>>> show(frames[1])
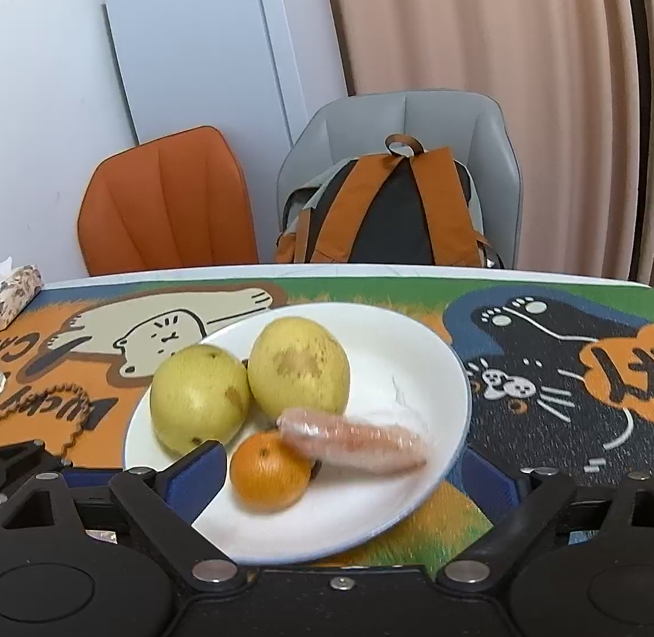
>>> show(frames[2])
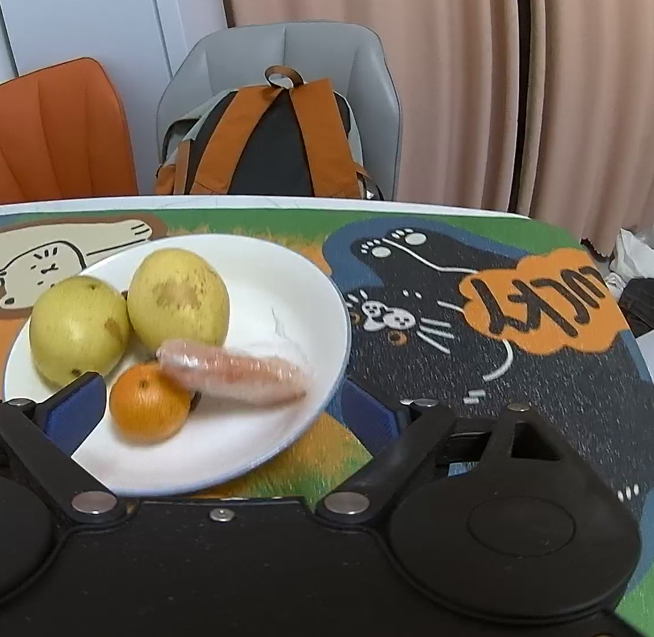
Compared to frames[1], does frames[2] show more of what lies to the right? yes
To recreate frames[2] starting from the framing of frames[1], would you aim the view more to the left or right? right
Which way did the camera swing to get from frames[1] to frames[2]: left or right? right
